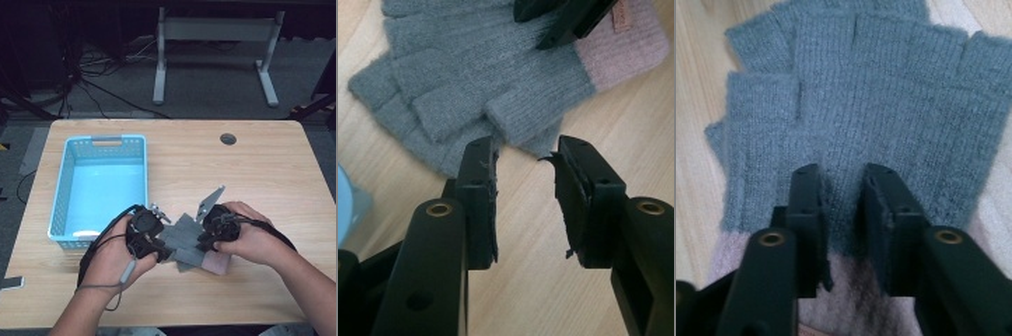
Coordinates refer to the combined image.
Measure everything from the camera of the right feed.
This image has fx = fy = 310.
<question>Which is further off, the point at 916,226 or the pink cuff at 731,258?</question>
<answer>The pink cuff at 731,258</answer>
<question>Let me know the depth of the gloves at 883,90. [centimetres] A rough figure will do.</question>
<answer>About 11 cm</answer>
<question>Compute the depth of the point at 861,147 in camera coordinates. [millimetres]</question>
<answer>About 106 mm</answer>
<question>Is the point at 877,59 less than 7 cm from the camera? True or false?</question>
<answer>False</answer>
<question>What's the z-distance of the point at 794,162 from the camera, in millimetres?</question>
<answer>About 106 mm</answer>
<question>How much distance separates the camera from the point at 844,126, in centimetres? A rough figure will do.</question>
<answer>About 11 cm</answer>
